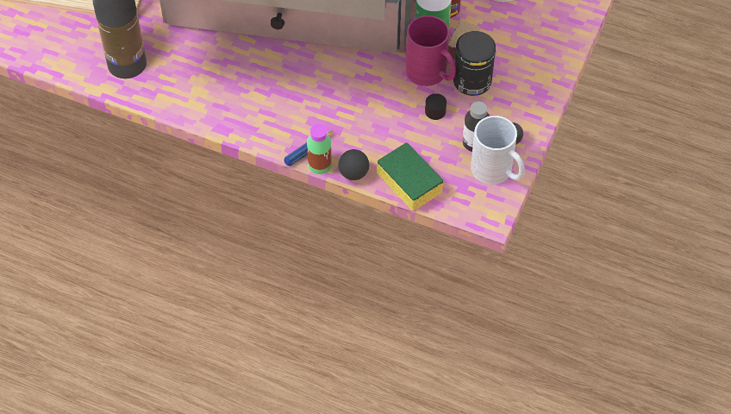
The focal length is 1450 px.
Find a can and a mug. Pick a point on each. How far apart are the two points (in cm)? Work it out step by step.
Can: pixel (474, 63), depth ≈ 268.2 cm
Mug: pixel (428, 51), depth ≈ 269.4 cm
Difference in the image plane ≈ 8.7 cm
Depth difference = 269.4 - 268.2 = 1.2 cm
Distance = sqrt(difference in the image plane^2 + depth difference^2) = sqrt(8.7^2 + 1.2^2) = 8.8 cm
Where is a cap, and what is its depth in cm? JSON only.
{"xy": [435, 106], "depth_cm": 271.5}
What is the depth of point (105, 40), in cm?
270.5
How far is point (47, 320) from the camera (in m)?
3.293
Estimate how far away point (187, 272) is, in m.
3.363
